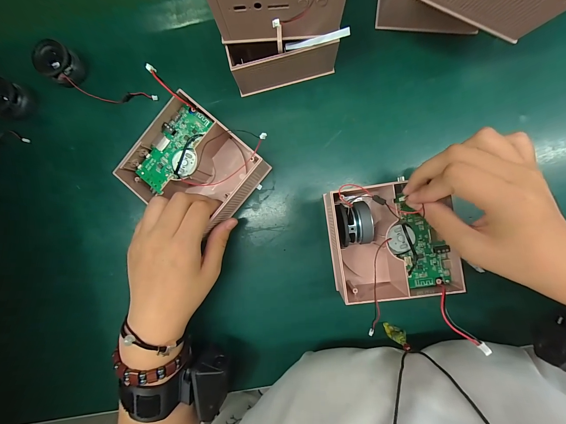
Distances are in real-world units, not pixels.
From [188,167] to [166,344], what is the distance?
0.503ft

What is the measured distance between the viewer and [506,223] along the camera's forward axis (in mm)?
153

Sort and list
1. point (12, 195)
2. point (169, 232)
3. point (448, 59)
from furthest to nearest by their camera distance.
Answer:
point (12, 195)
point (448, 59)
point (169, 232)

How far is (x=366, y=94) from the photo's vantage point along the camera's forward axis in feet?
0.848

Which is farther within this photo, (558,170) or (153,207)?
(558,170)

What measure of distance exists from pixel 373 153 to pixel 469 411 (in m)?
0.212

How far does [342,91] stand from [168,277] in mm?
241

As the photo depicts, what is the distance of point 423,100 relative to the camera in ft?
0.843

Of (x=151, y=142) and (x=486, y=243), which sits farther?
(x=151, y=142)

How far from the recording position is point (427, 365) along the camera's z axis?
0.188 m

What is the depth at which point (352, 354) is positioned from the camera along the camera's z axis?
0.214 meters

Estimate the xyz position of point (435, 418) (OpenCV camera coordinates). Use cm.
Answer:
(9.4, 12.7, 15.3)

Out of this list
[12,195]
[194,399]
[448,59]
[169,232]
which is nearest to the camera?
[169,232]

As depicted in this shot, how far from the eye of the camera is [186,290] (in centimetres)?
20.6

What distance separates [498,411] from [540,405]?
0.084 feet

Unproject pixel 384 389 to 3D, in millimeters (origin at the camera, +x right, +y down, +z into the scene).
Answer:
(70, 123, 172)

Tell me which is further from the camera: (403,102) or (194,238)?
(403,102)

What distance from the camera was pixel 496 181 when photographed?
15.4cm

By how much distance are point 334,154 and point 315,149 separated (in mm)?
21

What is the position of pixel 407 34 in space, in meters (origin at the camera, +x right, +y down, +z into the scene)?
(0.128, -0.183, 0.258)

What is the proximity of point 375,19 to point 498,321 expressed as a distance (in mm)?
338

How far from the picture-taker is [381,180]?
0.852ft

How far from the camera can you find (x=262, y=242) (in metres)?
0.267
